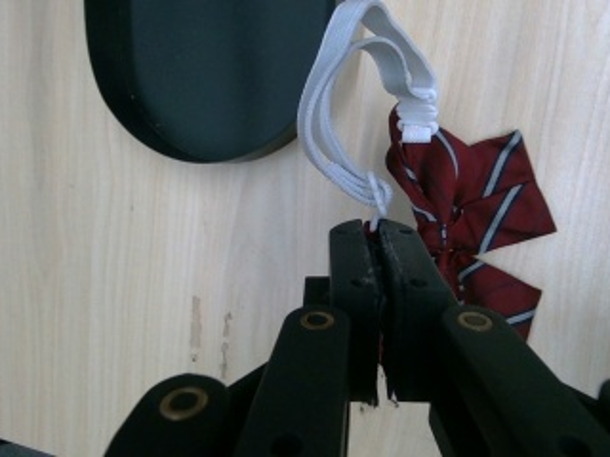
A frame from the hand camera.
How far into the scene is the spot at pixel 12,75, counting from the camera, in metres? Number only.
0.317
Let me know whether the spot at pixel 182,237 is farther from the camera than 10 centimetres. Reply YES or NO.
YES.
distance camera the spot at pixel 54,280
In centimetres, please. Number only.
33.6
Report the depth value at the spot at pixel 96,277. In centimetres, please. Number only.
32.3
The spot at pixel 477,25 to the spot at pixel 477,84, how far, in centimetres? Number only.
3.2
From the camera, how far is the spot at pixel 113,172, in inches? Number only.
12.0
